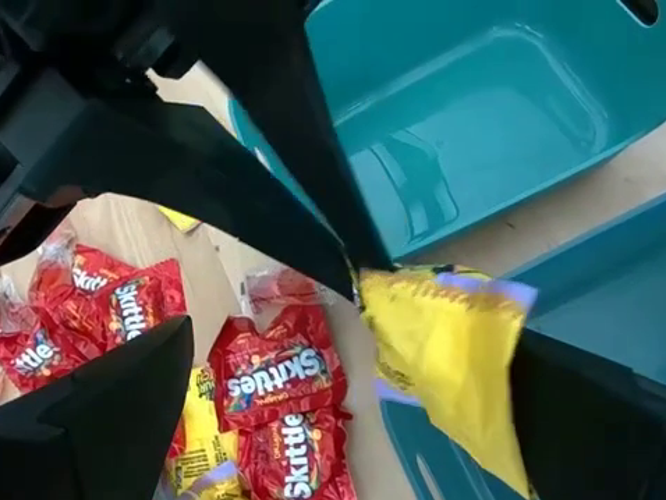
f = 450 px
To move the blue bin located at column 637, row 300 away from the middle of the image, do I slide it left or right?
Right

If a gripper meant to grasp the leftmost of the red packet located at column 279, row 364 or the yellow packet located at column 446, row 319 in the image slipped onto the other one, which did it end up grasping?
The yellow packet

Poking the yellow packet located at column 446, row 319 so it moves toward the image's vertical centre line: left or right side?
Right

